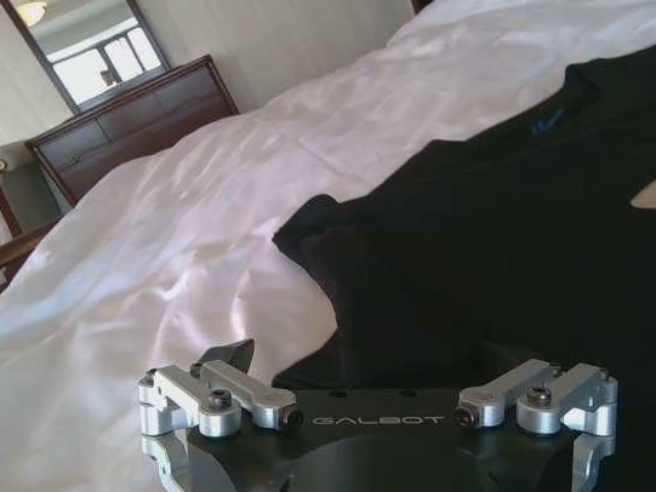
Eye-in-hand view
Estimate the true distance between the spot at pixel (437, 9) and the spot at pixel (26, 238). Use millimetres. About 1434 mm
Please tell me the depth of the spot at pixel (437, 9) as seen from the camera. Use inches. About 55.5 in
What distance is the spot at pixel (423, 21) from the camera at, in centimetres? About 147.6 cm
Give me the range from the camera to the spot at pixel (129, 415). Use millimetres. About 285 mm
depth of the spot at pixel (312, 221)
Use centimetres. About 35.3 cm
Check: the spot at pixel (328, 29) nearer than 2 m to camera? Nope
